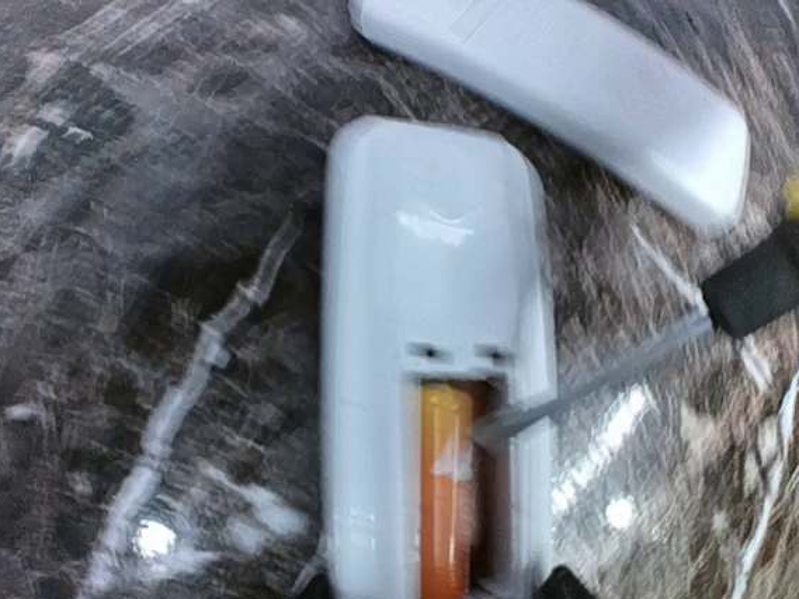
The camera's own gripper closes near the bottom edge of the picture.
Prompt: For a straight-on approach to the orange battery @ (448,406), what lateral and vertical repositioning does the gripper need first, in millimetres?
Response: 1 mm right, 40 mm up

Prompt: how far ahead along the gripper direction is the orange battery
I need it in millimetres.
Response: around 13 mm

